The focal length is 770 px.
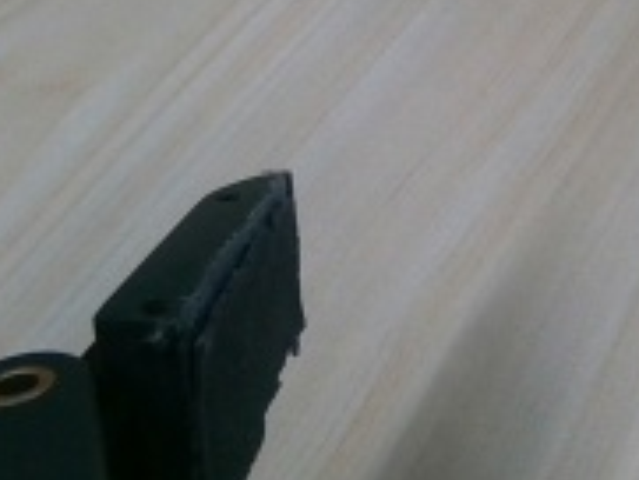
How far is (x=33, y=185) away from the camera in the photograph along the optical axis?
176 millimetres

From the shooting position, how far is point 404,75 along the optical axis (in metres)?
0.191

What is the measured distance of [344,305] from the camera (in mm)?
164

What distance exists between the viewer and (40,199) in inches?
6.88

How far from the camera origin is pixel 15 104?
7.31 inches

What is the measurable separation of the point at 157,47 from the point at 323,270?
7.1cm

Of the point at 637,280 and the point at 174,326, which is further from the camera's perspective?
the point at 637,280

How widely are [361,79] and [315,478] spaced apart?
9.4 centimetres

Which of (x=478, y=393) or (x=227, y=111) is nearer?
(x=478, y=393)

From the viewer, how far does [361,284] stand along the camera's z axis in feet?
0.545

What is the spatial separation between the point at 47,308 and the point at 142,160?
3.7cm

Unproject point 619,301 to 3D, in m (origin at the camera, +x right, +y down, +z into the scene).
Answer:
(0.067, 0.014, 0.164)

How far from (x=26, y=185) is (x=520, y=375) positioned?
11.1 centimetres

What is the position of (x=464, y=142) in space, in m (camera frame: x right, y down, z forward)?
(0.035, -0.023, 0.182)

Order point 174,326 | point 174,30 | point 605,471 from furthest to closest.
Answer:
1. point 174,30
2. point 605,471
3. point 174,326

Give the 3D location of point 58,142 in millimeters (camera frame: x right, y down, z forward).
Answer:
(-56, -22, 181)

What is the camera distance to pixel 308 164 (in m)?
0.179

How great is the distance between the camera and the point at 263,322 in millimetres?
86

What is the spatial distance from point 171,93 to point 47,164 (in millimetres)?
31

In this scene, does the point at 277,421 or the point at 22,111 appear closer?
the point at 277,421

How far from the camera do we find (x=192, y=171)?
7.02 inches

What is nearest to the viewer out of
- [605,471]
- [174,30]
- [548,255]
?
[605,471]

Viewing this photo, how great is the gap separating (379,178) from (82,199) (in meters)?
0.063
